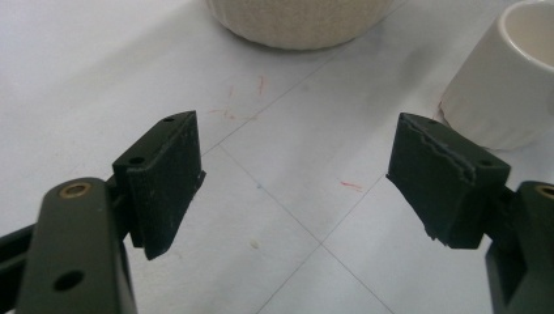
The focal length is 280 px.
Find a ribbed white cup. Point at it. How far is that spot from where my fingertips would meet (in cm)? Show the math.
Where the fingertips would meet: at (289, 144), depth ≈ 10.8 cm
Ribbed white cup: at (503, 85), depth ≈ 15.2 cm
Ahead = object depth − fingertip depth = 15.2 − 10.8 = 4.4 cm
Right of the fingertips ≈ 11.8 cm
Down from the fingertips ≈ -3.4 cm
Total distance = √(ahead² + right² + down²) = √(4.4² + 11.8² + (-3.4)²) = 13.0 cm
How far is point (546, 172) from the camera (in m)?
0.18
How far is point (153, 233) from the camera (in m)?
0.08
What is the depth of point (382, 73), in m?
0.23
